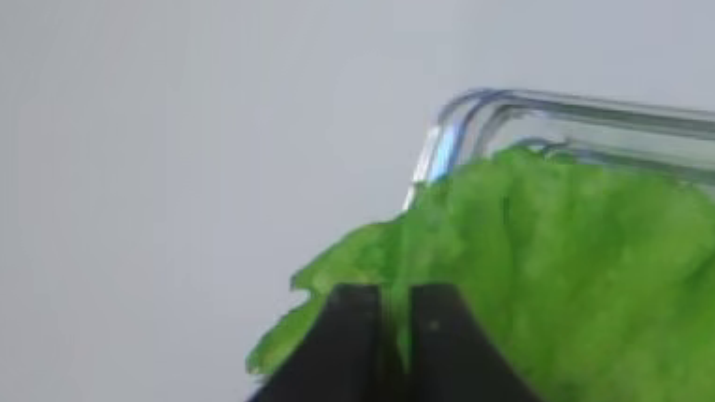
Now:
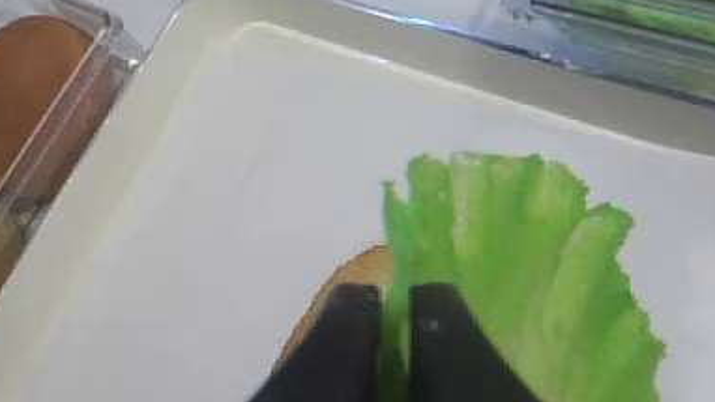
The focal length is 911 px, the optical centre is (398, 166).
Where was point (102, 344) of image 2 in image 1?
out of view
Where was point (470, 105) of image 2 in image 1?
out of view
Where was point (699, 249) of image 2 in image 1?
out of view
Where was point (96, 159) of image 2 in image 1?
out of view
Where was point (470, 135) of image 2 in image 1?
out of view
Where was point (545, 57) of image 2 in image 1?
out of view
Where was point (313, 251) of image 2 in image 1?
out of view
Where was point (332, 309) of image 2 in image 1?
on the gripper
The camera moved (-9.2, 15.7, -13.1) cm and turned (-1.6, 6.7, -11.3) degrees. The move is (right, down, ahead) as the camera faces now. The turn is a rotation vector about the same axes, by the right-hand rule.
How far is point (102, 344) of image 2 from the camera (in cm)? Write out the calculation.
In image 1: out of view, so can't triangulate
Depth by eye ≈ 37.2 cm
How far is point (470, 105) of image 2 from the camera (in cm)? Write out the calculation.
In image 1: out of view, so can't triangulate
Depth by eye ≈ 34.4 cm
